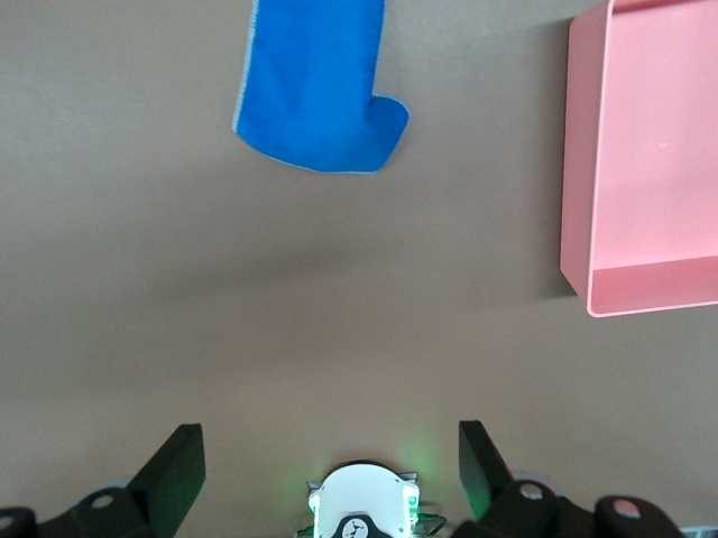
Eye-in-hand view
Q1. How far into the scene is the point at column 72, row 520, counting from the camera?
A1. 3.9 in

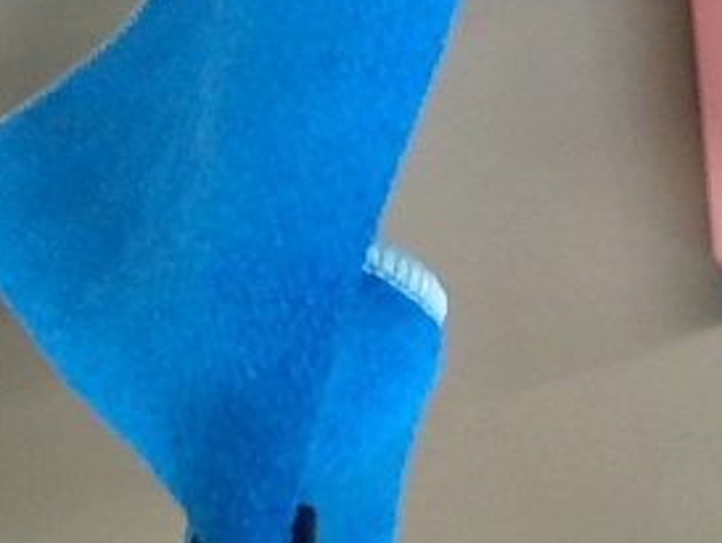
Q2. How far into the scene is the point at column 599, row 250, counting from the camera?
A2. 20.7 in

